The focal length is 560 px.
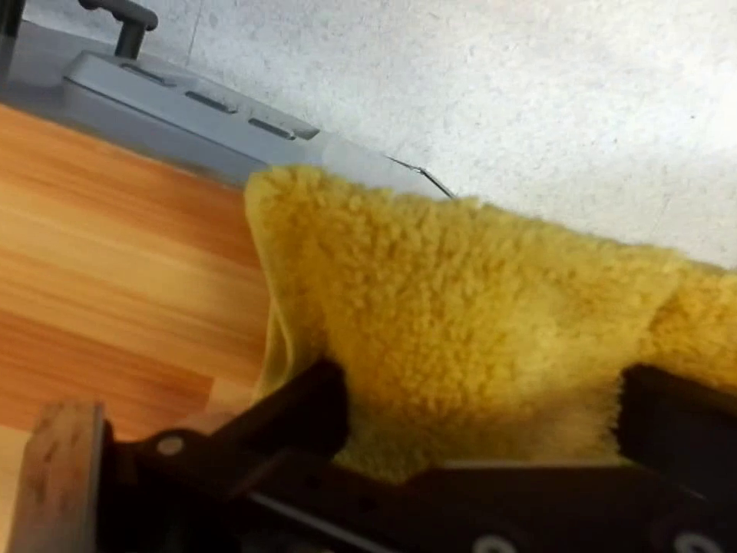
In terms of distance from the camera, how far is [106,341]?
133 millimetres

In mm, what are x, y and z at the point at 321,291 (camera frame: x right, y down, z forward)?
(-10, 3, 124)

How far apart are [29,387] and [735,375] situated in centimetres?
16.3

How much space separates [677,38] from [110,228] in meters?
0.709

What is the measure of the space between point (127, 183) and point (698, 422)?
0.422 feet

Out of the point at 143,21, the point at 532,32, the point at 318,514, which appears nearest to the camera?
the point at 318,514

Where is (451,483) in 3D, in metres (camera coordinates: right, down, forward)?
(0.013, 0.032, 0.088)

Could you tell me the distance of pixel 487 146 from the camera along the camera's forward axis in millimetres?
673

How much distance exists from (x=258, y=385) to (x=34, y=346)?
53mm

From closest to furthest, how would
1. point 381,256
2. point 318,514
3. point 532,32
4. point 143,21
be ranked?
point 318,514, point 381,256, point 143,21, point 532,32

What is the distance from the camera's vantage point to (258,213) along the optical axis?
0.118m

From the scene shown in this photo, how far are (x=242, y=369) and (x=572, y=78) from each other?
63.3 centimetres

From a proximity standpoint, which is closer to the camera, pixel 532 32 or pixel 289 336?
pixel 289 336

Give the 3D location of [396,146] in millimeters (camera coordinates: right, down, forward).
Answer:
(33, -156, 672)

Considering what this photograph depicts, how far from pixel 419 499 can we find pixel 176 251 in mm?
79

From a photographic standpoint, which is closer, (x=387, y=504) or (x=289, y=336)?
(x=387, y=504)

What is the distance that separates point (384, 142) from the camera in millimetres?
670

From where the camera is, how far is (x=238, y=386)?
0.137m

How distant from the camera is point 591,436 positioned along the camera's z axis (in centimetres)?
13.4

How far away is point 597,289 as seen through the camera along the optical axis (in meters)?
0.121

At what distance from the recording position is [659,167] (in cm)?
68.2

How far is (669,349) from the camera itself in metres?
0.125
